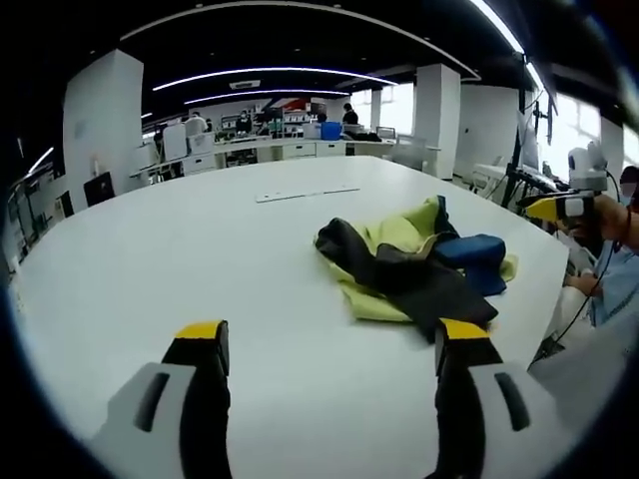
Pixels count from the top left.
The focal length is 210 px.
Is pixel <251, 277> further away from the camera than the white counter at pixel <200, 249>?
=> no
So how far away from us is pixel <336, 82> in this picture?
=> 5.361 m
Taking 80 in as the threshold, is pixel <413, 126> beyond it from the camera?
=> yes
